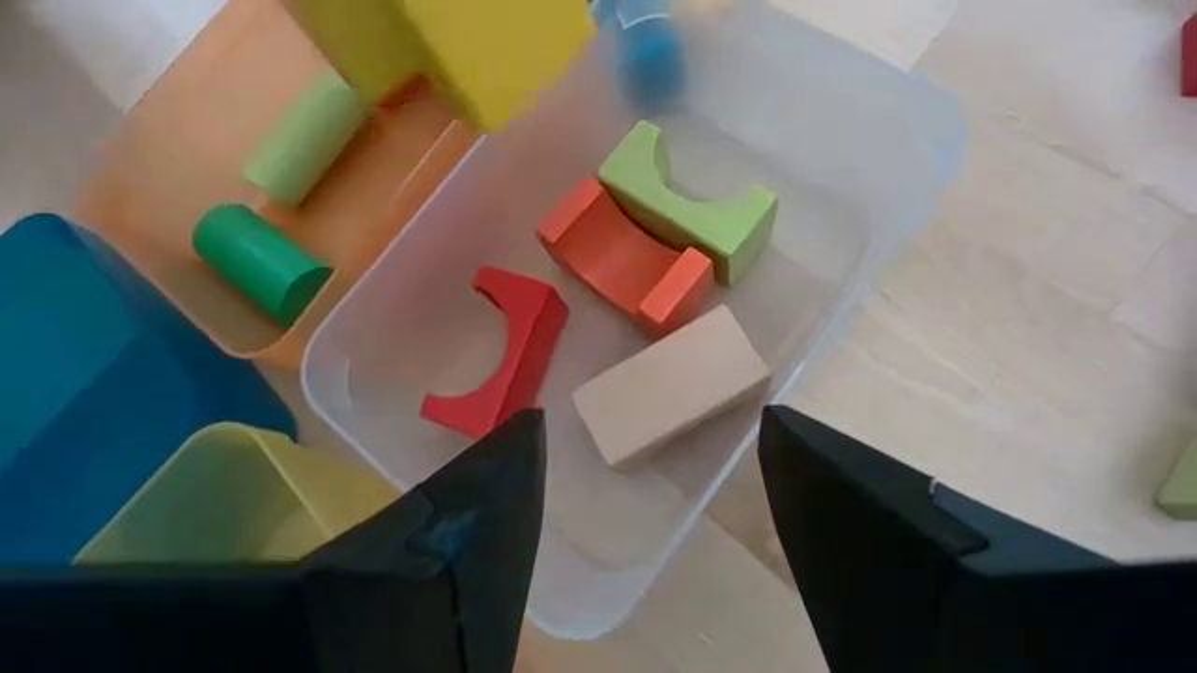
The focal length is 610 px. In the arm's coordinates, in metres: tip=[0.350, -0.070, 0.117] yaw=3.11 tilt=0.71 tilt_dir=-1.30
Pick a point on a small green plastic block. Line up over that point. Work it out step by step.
Small green plastic block: pixel (724, 227)
Going straight down, the gripper lands at: (708, 488)
Offset right in the picture ≈ 0.012 m
Offset up in the picture ≈ 0.086 m
Picture right, in the arm's axes = (cos(yaw), sin(yaw)) = (cos(3.11), sin(3.11)) = (-1.000, 0.032)
Picture up, in the arm's axes = (-sin(yaw), cos(yaw)) = (-0.032, -1.000)
Move = offset right * picture right + offset up * picture up = 0.012 * (-1.000, 0.032) + 0.086 * (-0.032, -1.000) = (-0.015, -0.086) m
Target = tip + move = (0.350, -0.070) + (-0.015, -0.086) = (0.335, -0.156) m
Distance to move = sqrt((-0.015)^2 + (-0.086)^2) = 0.087 m
Lined up to begin with (within 0.02 m)? 0.087 >= 0.02, so no
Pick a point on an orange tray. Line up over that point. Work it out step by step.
Orange tray: pixel (197, 124)
Going straight down, the gripper lands at: (708, 488)
Offset right in the picture ≈ -0.215 m
Offset up in the picture ≈ 0.159 m
Picture right, in the arm's axes = (cos(yaw), sin(yaw)) = (cos(3.11), sin(3.11)) = (-1.000, 0.032)
Picture up, in the arm's axes = (-sin(yaw), cos(yaw)) = (-0.032, -1.000)
Move = offset right * picture right + offset up * picture up = -0.215 * (-1.000, 0.032) + 0.159 * (-0.032, -1.000) = (0.210, -0.166) m
Target = tip + move = (0.350, -0.070) + (0.210, -0.166) = (0.560, -0.236) m
Distance to move = sqrt(0.210^2 + (-0.166)^2) = 0.268 m
Lined up to begin with (within 0.02 m)? 0.268 >= 0.02, so no
